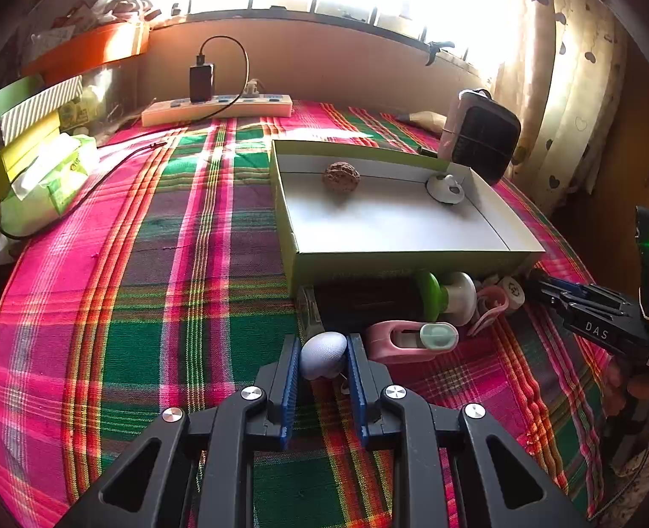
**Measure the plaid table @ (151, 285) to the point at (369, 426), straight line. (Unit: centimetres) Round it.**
14cm

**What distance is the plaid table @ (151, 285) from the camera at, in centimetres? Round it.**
13cm

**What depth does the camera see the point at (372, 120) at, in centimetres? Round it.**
46cm

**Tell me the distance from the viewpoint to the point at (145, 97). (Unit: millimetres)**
400mm

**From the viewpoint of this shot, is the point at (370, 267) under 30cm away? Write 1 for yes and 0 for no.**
1

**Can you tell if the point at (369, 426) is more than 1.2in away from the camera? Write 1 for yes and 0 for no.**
1

